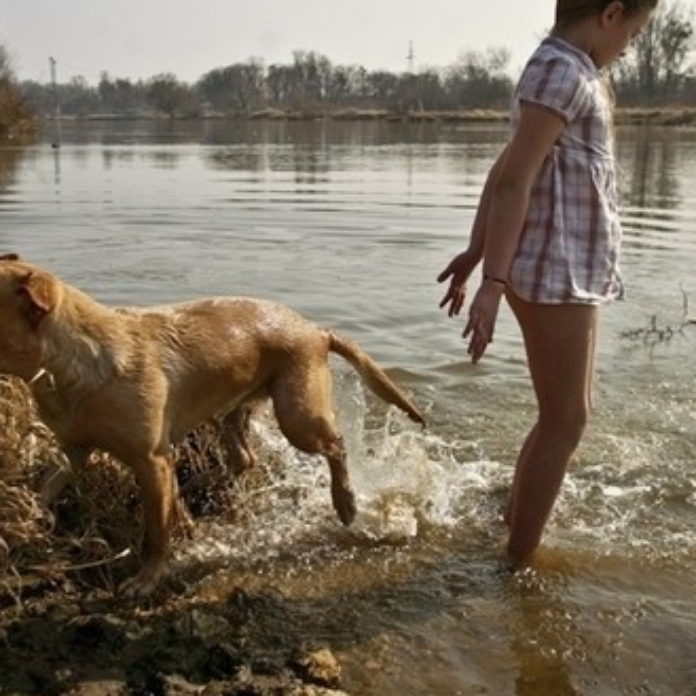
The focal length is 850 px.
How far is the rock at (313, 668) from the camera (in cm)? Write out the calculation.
Opposite edges: (292, 667), (341, 667)
Physical size ≈ 18.1 cm
Size in pixels = 341 − 292 = 49 px
Depth = focal length × physical size ÷ size in pixels = 850 × 18.1 ÷ 49 = 314.0 cm
